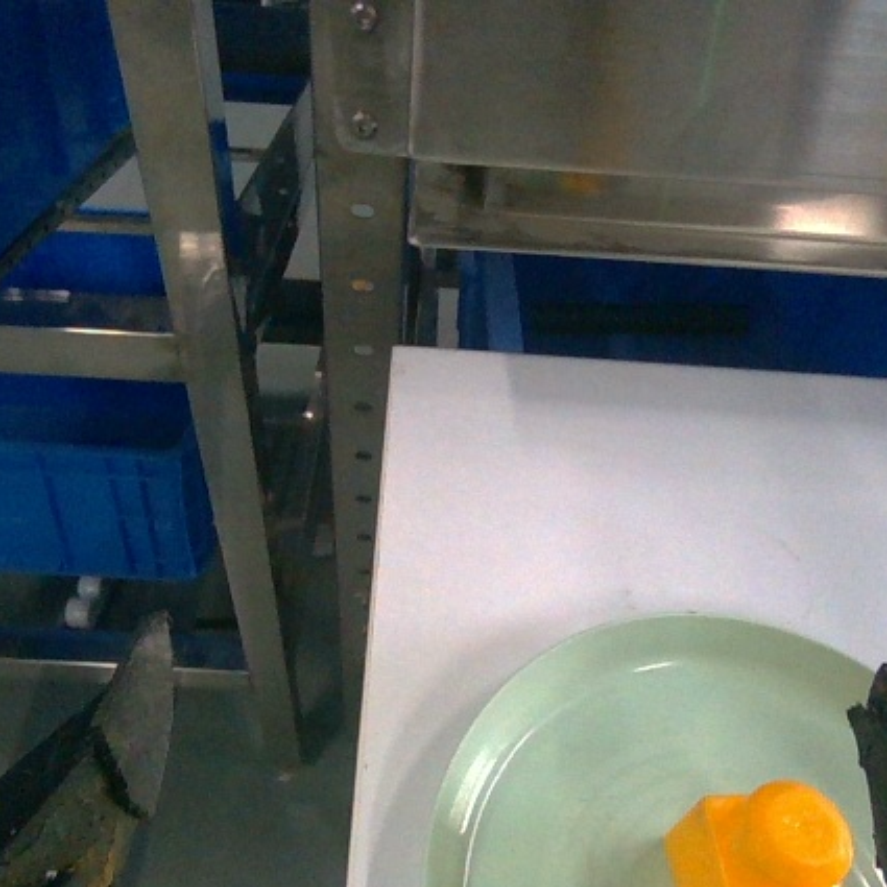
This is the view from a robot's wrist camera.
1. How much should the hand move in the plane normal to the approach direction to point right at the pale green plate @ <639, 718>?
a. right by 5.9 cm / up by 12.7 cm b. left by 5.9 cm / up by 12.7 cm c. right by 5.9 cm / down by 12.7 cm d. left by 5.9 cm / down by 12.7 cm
c. right by 5.9 cm / down by 12.7 cm
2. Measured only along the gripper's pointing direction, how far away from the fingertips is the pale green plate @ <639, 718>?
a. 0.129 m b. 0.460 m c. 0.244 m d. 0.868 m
a. 0.129 m
